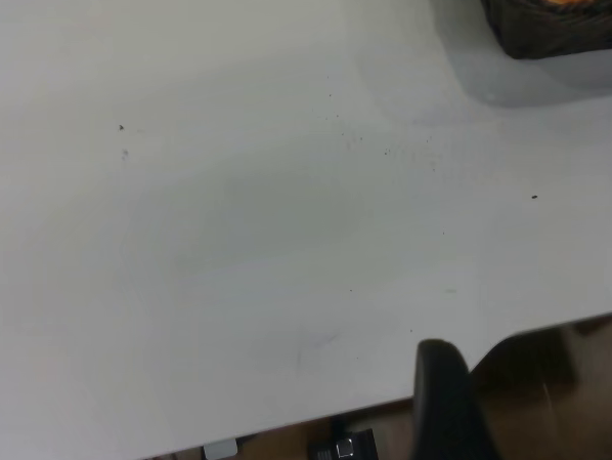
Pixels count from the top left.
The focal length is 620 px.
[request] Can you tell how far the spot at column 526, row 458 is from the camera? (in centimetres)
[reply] 114.8
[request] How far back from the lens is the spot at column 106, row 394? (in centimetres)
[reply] 40.8
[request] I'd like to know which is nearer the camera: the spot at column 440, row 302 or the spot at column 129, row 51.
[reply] spot at column 440, row 302
